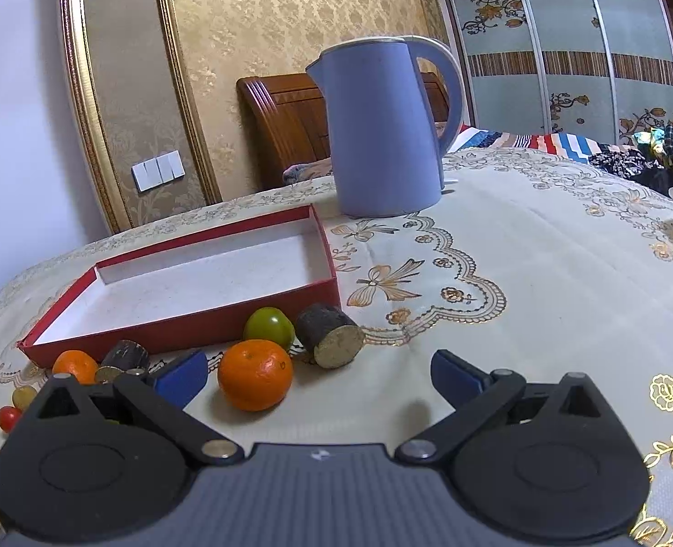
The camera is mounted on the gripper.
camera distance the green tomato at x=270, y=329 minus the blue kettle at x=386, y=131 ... -0.18 metres
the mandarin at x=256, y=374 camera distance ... 0.17 metres
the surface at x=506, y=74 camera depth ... 2.70 metres
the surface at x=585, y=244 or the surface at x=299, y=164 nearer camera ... the surface at x=585, y=244
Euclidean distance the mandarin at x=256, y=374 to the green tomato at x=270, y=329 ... 0.04 metres
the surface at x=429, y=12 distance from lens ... 2.15 metres
